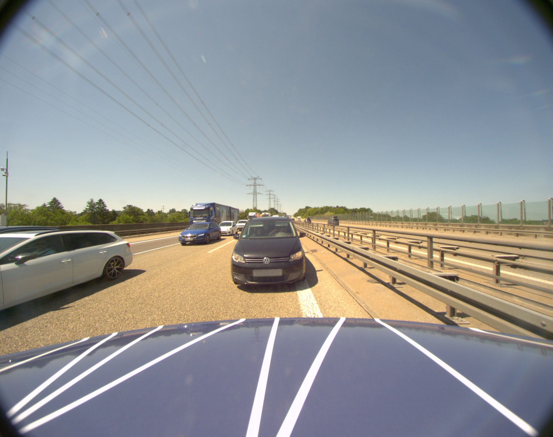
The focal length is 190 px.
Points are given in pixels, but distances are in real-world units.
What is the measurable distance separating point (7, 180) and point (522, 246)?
107ft

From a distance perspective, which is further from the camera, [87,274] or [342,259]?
[342,259]

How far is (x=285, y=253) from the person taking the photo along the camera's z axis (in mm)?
4189

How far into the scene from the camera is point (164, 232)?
87.1 ft

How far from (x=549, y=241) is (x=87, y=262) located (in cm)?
2878

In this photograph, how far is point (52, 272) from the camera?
3.84 metres

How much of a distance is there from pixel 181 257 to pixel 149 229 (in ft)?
59.5

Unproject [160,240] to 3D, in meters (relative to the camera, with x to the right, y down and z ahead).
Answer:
(-10.30, 1.76, 17.09)

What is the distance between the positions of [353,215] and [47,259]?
6601cm

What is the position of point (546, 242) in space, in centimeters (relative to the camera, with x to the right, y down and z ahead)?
(2198, 175, 1590)

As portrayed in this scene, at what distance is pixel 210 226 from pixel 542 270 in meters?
14.2

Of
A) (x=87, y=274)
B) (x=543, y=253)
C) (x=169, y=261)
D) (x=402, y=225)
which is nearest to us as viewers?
(x=87, y=274)

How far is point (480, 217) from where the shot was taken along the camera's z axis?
75.8ft

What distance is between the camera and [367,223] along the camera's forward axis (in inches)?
1992

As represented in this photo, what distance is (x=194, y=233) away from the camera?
12412 mm

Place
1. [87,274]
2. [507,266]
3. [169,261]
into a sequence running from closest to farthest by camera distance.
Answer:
[507,266] < [87,274] < [169,261]

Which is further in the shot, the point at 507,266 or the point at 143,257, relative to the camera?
the point at 143,257

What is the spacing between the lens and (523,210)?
62.7 feet

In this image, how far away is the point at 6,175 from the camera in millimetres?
11761

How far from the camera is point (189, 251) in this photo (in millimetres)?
10587

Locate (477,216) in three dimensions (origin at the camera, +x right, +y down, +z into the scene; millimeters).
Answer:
(23885, -516, 23162)

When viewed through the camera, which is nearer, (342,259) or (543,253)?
(342,259)

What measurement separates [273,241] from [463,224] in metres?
30.9
